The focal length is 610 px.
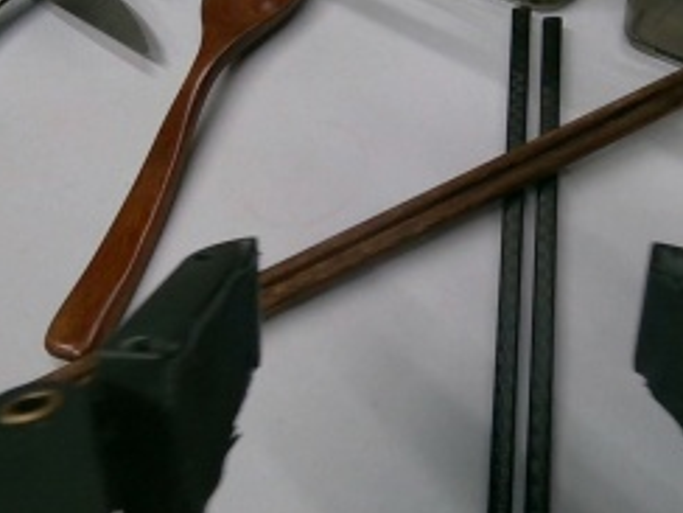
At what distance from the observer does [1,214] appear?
20.8 centimetres

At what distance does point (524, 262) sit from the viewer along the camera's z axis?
5.73 inches

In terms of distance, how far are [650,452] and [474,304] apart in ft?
0.158

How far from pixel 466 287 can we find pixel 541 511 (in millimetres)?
52

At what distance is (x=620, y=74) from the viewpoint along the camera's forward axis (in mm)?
165

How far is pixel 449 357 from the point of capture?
0.139m

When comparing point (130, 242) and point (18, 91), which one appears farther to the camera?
point (18, 91)

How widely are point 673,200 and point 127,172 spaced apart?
161 mm

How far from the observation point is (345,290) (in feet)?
0.511

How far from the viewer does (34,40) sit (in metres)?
0.258

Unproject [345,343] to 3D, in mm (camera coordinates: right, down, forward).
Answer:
(1, 21, 148)

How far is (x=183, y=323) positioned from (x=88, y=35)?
0.217 meters

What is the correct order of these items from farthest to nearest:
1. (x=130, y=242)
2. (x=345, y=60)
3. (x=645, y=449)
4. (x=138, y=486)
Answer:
1. (x=345, y=60)
2. (x=130, y=242)
3. (x=645, y=449)
4. (x=138, y=486)

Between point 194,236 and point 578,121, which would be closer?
point 578,121

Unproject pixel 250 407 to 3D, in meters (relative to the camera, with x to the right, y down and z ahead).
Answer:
(-0.021, 0.035, 0.146)

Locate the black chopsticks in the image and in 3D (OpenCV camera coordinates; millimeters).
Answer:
(544, 290), at (47, 8, 139)

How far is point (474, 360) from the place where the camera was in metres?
0.137

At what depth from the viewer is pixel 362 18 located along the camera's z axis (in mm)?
208
